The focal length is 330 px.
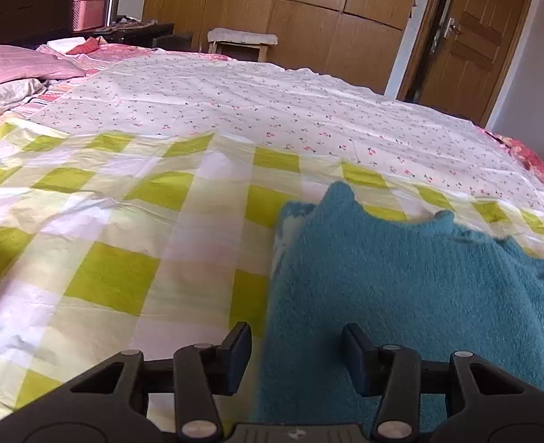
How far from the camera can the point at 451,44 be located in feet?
6.665

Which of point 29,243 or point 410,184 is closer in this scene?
point 29,243

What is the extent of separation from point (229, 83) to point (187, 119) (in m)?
0.265

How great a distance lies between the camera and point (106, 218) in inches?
9.86

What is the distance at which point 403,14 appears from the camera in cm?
170.1

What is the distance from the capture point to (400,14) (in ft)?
5.589

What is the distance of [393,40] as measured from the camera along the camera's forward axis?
182.1 cm

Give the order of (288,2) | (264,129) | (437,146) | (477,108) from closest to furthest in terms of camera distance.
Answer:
(264,129) < (437,146) < (288,2) < (477,108)

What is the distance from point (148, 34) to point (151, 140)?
107.2 cm

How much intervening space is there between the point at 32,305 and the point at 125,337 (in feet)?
0.228

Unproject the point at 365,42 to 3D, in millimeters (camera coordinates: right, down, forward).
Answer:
(567, -1151, 1844)

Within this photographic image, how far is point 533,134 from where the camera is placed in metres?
1.965

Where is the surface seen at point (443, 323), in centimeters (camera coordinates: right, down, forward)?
(9.5, 5.5, 16.1)

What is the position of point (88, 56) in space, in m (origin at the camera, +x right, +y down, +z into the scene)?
(-0.599, -0.546, 0.864)

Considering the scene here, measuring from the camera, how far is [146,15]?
1797 millimetres

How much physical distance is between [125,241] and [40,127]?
1.170 feet

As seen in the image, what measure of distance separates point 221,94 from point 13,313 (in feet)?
1.837

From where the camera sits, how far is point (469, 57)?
211.1 centimetres

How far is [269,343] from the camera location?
0.139 meters

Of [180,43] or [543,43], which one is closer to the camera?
[180,43]

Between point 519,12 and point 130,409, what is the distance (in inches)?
132.62

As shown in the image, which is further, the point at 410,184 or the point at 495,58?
the point at 495,58

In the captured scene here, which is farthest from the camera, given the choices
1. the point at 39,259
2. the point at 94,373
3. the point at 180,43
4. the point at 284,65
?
the point at 284,65
